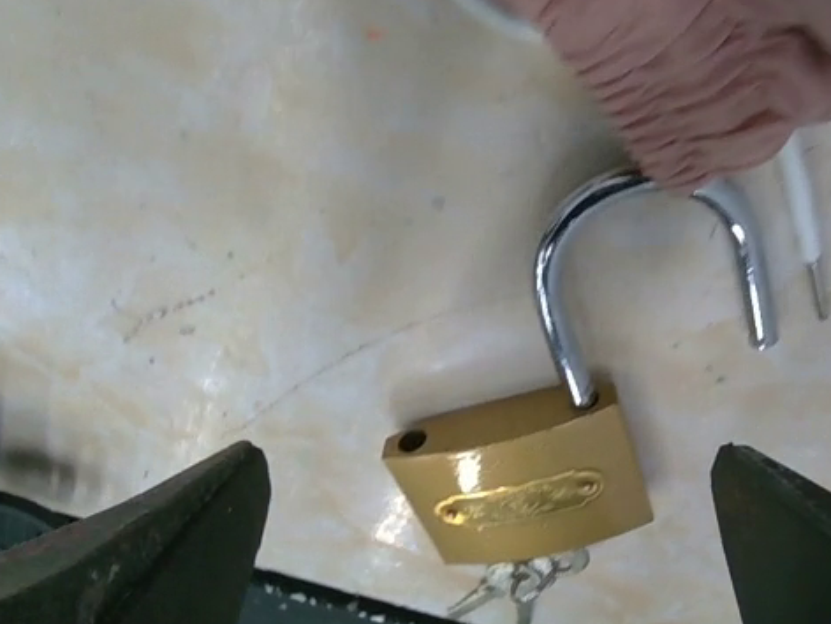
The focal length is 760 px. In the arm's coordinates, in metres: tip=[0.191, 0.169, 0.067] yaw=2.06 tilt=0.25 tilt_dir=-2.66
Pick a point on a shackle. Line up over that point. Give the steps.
Shackle: pixel (617, 185)
Going straight down, the gripper lands at: (499, 304)
Error right in the picture ≈ 0.026 m
Error up in the picture ≈ 0.035 m
Picture right, in the arm's axes = (cos(yaw), sin(yaw)) = (cos(2.06), sin(2.06)) = (-0.470, 0.883)
Picture up, in the arm's axes = (-sin(yaw), cos(yaw)) = (-0.883, -0.470)
Move = error right × picture right + error up × picture up = 0.026 × (-0.470, 0.883) + 0.035 × (-0.883, -0.470) = (-0.043, 0.007) m
New position = tip + move = (0.191, 0.169) + (-0.043, 0.007) = (0.148, 0.176) m
Distance to move = √((-0.043)² + 0.007²) = 0.044 m
Lined up to begin with (within 0.02 m)? 0.044 ≥ 0.02, so no
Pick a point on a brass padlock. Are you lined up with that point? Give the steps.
Brass padlock: pixel (513, 468)
Going straight down, the gripper lands at: (499, 304)
Error right in the picture ≈ 0.004 m
Error up in the picture ≈ -0.044 m
Picture right, in the arm's axes = (cos(yaw), sin(yaw)) = (cos(2.06), sin(2.06)) = (-0.470, 0.883)
Picture up, in the arm's axes = (-sin(yaw), cos(yaw)) = (-0.883, -0.470)
Move = error right × picture right + error up × picture up = 0.004 × (-0.470, 0.883) + (-0.044) × (-0.883, -0.470) = (0.037, 0.024) m
New position = tip + move = (0.191, 0.169) + (0.037, 0.024) = (0.228, 0.193) m
Distance to move = √(0.037² + 0.024²) = 0.044 m
Lined up (within 0.02 m)? 0.044 ≥ 0.02, so no
